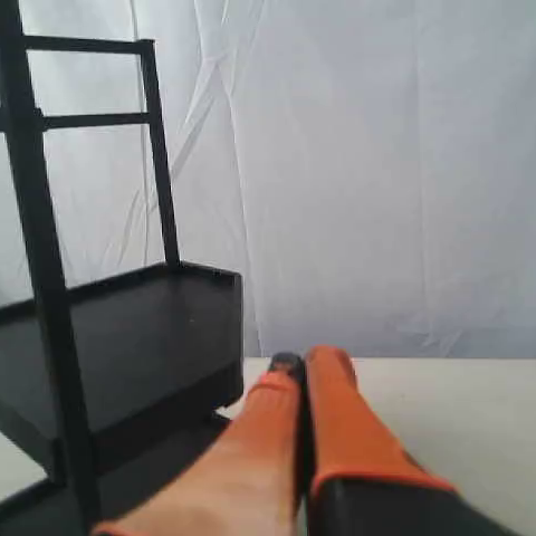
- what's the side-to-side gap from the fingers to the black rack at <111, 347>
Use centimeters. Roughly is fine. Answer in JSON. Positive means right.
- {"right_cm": -13}
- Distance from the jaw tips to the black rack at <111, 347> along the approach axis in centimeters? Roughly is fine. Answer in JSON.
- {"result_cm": 21}
